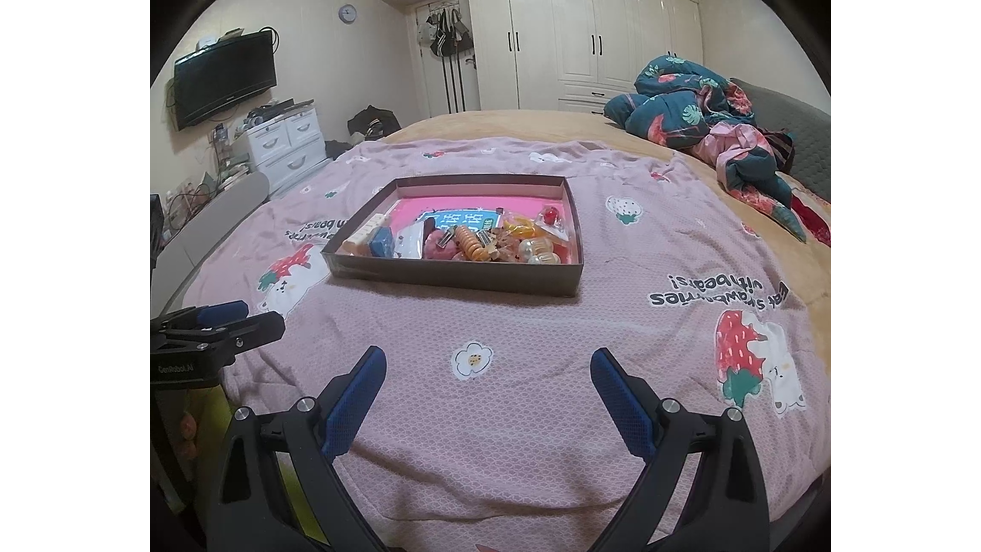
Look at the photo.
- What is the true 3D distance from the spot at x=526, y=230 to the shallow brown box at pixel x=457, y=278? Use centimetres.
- Around 9.8 cm
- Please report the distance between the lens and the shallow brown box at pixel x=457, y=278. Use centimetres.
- Around 26.0 cm
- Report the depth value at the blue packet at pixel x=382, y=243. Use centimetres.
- Around 27.6 cm
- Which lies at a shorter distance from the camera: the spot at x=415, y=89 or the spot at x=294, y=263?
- The spot at x=294, y=263
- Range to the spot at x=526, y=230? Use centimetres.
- Around 29.2 cm
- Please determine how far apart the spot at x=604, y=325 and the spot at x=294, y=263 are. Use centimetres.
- Around 42.6 cm
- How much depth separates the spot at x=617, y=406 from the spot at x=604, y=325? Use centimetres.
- Around 13.2 cm
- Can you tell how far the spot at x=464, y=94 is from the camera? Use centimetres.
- Around 263.9 cm
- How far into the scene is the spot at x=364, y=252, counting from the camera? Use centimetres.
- Around 29.4 cm
